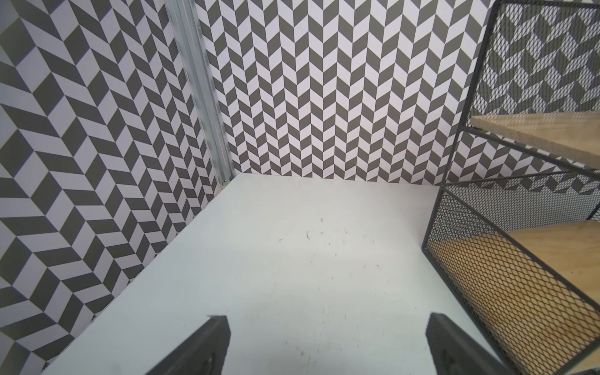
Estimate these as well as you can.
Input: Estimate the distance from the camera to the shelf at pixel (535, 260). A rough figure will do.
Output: Close to 0.16 m.
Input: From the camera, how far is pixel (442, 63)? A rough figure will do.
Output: The camera is 0.36 m from pixel (442, 63).
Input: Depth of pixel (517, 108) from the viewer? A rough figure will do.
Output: Somewhere near 0.37 m.
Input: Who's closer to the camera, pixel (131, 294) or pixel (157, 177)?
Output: The nearer one is pixel (131, 294).
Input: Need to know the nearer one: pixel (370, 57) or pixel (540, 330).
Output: Closer: pixel (540, 330)
